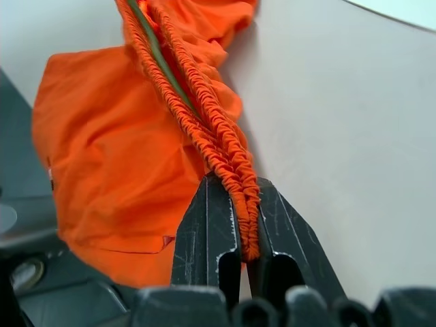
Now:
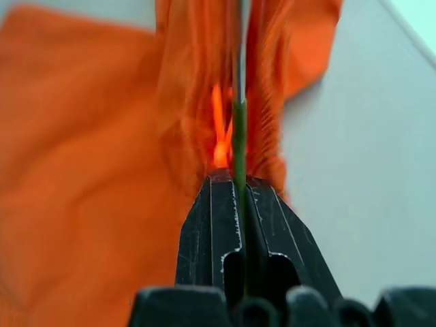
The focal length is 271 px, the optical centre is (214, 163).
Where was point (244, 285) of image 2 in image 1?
on the gripper
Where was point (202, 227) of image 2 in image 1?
on the gripper
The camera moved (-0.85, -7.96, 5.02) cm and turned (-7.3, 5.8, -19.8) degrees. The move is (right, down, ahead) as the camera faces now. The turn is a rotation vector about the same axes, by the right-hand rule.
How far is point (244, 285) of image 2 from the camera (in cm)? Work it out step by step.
Match in image 1: it moves with the camera, so can't triangulate
Depth by eye ≈ 6.3 cm
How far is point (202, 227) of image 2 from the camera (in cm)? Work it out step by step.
Match in image 1: it moves with the camera, so can't triangulate
Depth by eye ≈ 6.4 cm
